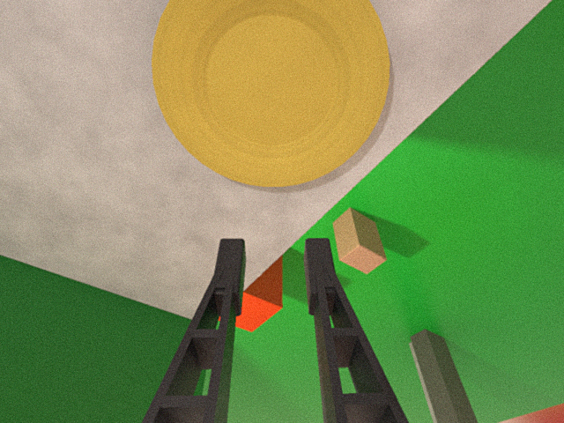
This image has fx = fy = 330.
How far is the point at (109, 315) from me, looking through this camera? Measure in cm. Tell me briefly.
It's about 47.9 cm away.
Camera-to-point at (112, 394) range? Measure in cm. Tell me briefly.
Approximately 42.1 cm.
How far into the scene is the plate @ (270, 84), counting from the camera? Measure in cm. Tell me briefly.
29.3 cm, roughly.
Report the point-to-point distance between the point at (112, 394) and the plate @ (270, 84). Measure in cm. Tell me briefly.
Around 42.5 cm, point to point.
For this image, determine the depth of the point at (516, 321). Measure in cm. Tell me briefly.
Depth: 224.5 cm.
